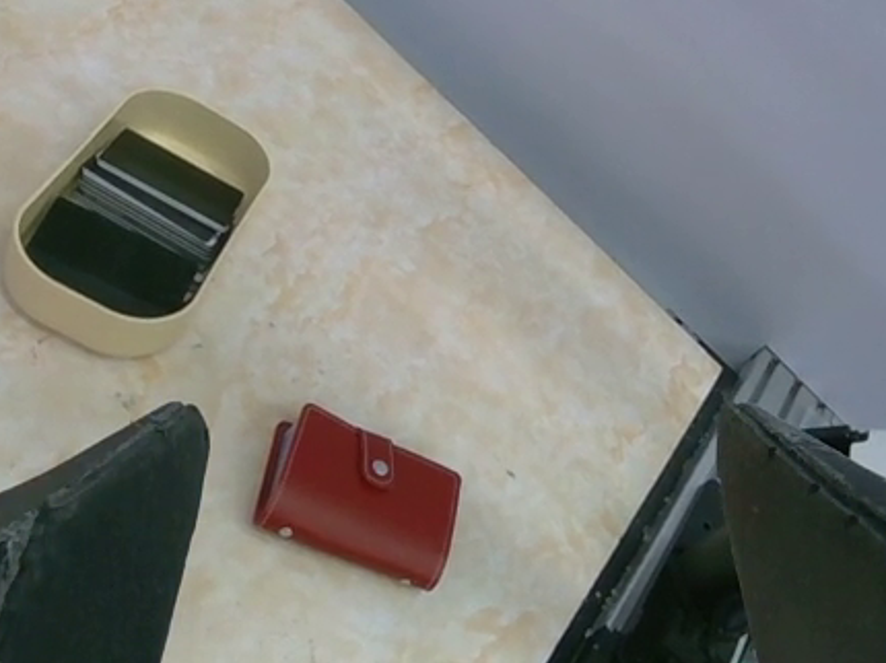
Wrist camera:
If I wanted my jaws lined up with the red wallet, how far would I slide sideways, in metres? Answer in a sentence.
With respect to the gripper tips, the lateral displacement of the red wallet is 0.052 m left.

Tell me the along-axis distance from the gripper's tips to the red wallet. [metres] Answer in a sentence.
The forward offset of the red wallet from the gripper's fingertips along the approach axis is 0.151 m.

